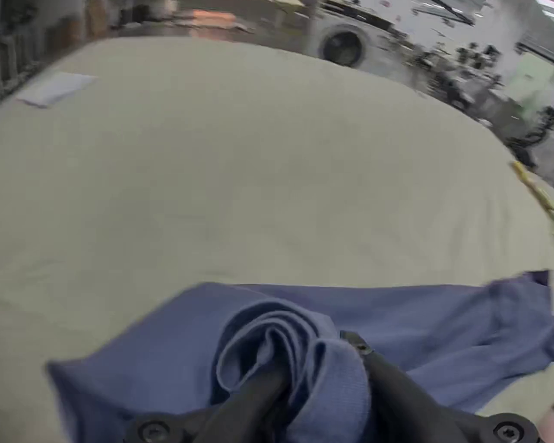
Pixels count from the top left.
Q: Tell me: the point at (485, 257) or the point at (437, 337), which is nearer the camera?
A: point at (437, 337)
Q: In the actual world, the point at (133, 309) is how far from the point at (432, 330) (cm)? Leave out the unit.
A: 24
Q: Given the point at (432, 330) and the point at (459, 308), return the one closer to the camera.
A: point at (432, 330)
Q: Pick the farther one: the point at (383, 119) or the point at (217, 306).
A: point at (383, 119)
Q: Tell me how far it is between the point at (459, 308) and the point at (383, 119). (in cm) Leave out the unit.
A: 48
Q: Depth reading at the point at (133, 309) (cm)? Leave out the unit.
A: 18
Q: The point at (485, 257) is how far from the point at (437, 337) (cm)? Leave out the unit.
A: 26
